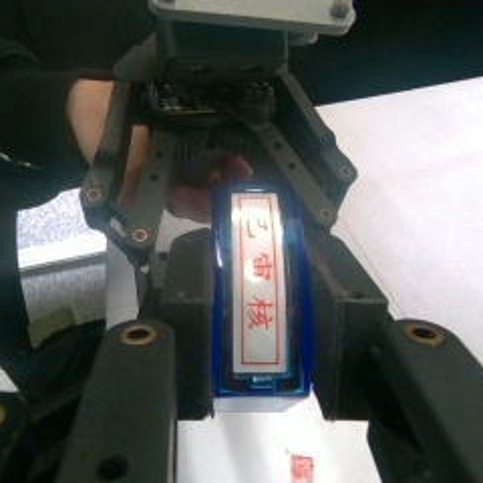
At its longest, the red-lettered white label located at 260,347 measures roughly 3.7 centimetres.
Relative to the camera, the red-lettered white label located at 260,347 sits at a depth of 8.4 centimetres.
